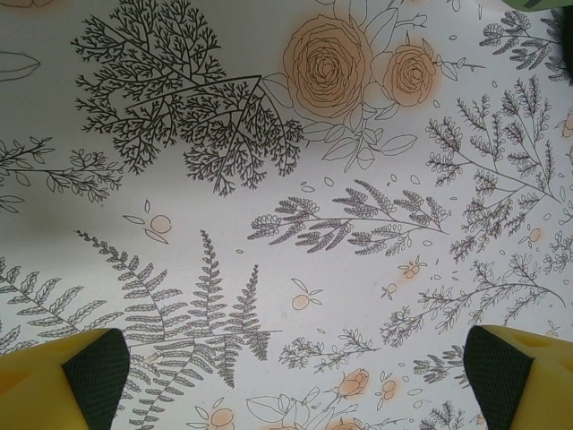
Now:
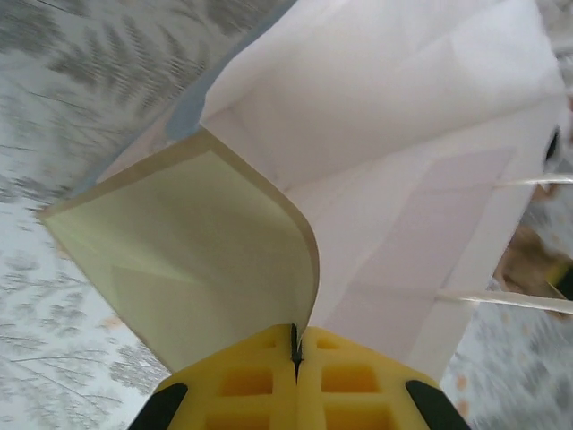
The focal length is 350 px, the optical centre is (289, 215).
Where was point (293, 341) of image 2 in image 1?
on the gripper
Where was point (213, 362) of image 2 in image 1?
on the gripper
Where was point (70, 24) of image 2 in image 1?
out of view
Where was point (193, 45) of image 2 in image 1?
out of view
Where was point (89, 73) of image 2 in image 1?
out of view
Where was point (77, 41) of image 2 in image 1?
out of view
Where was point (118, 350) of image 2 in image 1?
out of view
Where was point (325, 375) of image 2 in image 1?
on the gripper
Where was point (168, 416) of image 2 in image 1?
on the gripper
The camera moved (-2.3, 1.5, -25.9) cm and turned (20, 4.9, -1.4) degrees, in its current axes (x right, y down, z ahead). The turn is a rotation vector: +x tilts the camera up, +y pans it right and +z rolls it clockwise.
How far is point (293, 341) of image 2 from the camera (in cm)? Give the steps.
Same point in image 1: it moves with the camera, so can't triangulate
Estimated depth ≈ 8.1 cm
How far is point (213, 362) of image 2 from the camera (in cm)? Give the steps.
Same point in image 1: it moves with the camera, so can't triangulate
Estimated depth ≈ 7.1 cm
